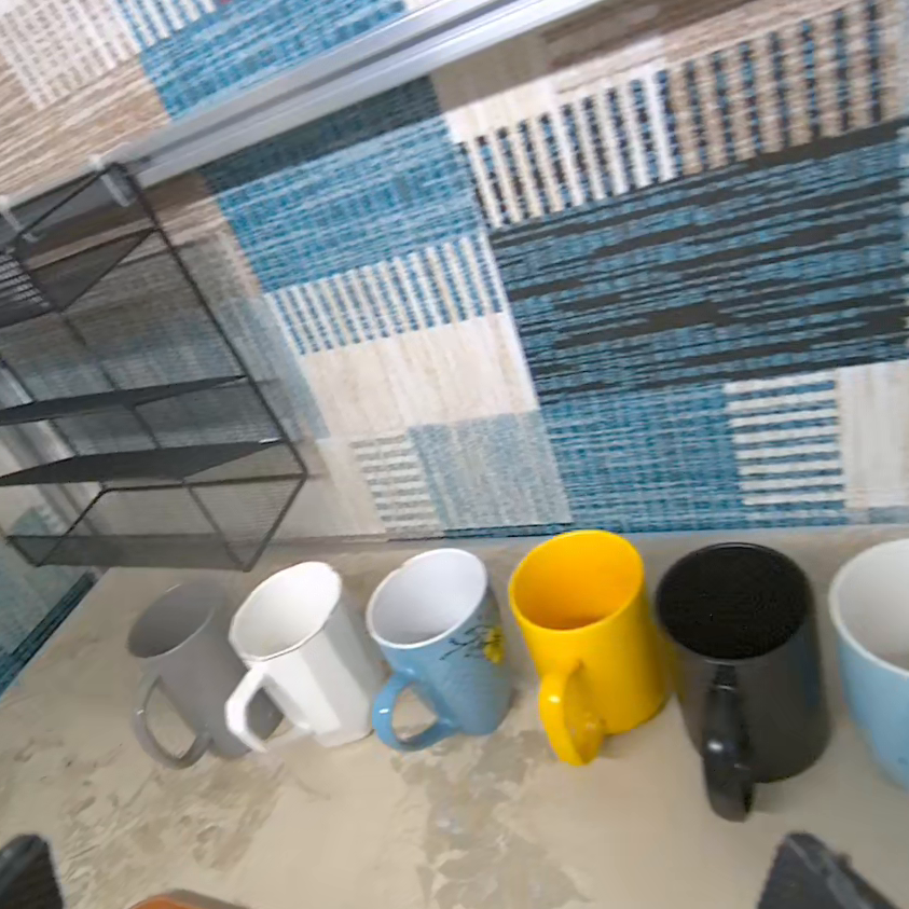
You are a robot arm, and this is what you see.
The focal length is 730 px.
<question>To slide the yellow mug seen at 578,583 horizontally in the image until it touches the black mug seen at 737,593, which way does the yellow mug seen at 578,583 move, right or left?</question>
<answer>right</answer>
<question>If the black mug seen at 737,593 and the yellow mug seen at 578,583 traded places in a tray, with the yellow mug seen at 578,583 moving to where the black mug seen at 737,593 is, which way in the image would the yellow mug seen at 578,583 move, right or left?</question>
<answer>right</answer>
